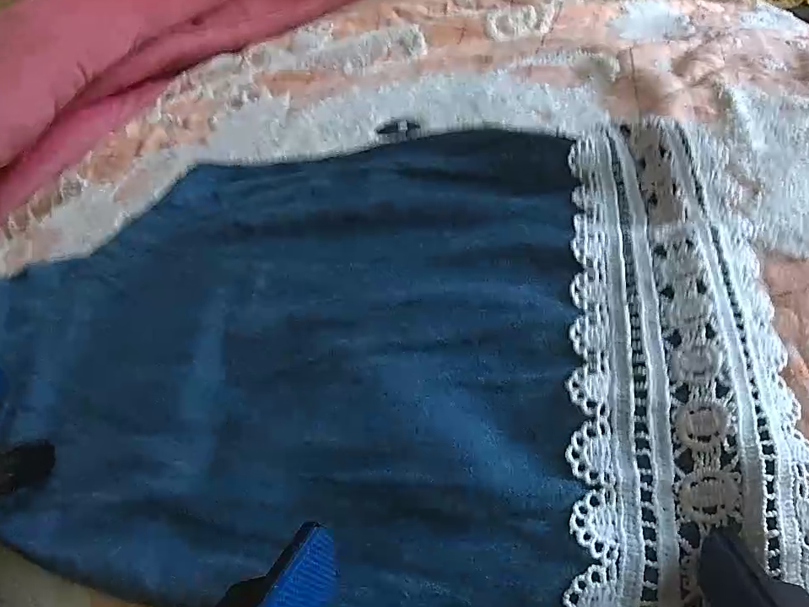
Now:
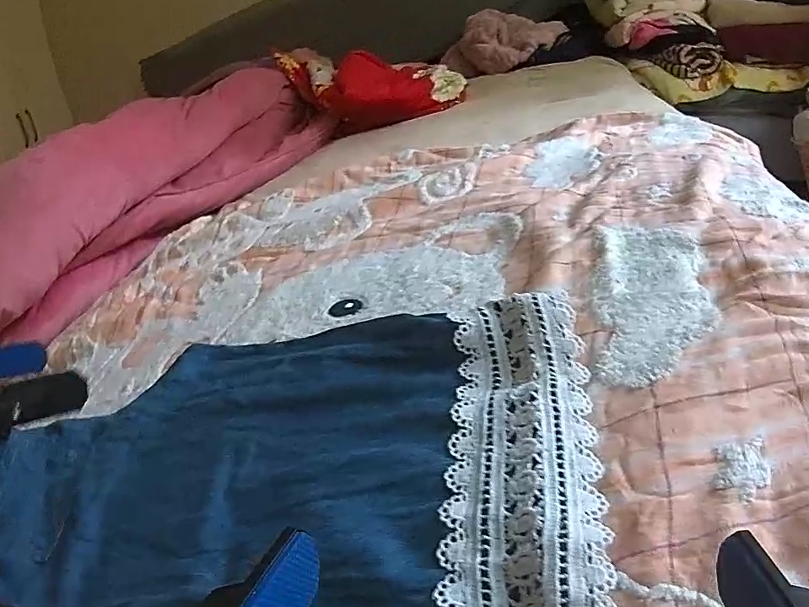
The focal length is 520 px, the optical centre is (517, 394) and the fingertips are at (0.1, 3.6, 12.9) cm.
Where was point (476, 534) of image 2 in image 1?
[628, 428]
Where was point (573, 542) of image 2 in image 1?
[781, 461]
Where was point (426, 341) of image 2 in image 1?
[524, 157]
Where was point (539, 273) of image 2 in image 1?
[653, 111]
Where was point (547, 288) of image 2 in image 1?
[680, 122]
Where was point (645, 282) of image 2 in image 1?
[786, 144]
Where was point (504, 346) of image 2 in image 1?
[634, 176]
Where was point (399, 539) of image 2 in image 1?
[496, 424]
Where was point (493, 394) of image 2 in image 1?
[626, 231]
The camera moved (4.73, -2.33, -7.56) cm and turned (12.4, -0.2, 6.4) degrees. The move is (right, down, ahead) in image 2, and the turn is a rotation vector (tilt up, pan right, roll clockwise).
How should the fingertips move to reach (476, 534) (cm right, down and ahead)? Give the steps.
Match in image 1: (628, 428)
Lens distortion: small
Corrected for the turn = (628, 428) rotated by (-12.4, 0.2, -6.4) degrees = (644, 531)
Parallax in x = 644 - 476 = 168 px
Pixels from centre = 644 - 517 = 127 px
Depth = (focal length * move right - pixels from centre * move ahead) / parallax = (520 * 4.73 - 127 * (-7.56)) / 168 = (2459.6 - (-960.12)) / 168 = 3419.72 / 168 = 20.4 cm
Right of the camera = (x - centre x) * depth / focal length = (476 - 517) * 20.4 / 520 = -1.6 cm
Down from the camera = (y - centre y) * depth / focal length = (534 - 394) * 20.4 / 520 = 5.5 cm
From the fingertips = (right, down, depth) - fingertips = (-1.6, 5.5, 20.4) - (0.1, 3.6, 12.9) = (-1.7, 1.9, 7.5) cm
Between the fingers? no
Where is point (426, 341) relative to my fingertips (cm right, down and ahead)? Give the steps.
Match in image 1: (524, 157)
Lens distortion: large, but it mostly cancels out here
Corrected for the turn = (524, 157) rotated by (-12.4, 0.2, -6.4) degrees = (507, 283)
Parallax in x = 507 - 426 = 81 px
Pixels from centre = 507 - 517 = -10 px
Depth = (focal length * move right - pixels from centre * move ahead) / parallax = (520 * 4.73 - (-10) * (-7.56)) / 81 = (2459.6 - 75.6) / 81 = 2384 / 81 = 29.4 cm
Right of the camera = (x - centre x) * depth / focal length = (426 - 517) * 29.4 / 520 = -5.1 cm
Down from the camera = (y - centre y) * depth / focal length = (341 - 394) * 29.4 / 520 = -3.0 cm
From the fingertips = (right, down, depth) - fingertips = (-5.1, -3.0, 29.4) - (0.1, 3.6, 12.9) = (-5.2, -6.6, 16.5) cm
Between the fingers? no
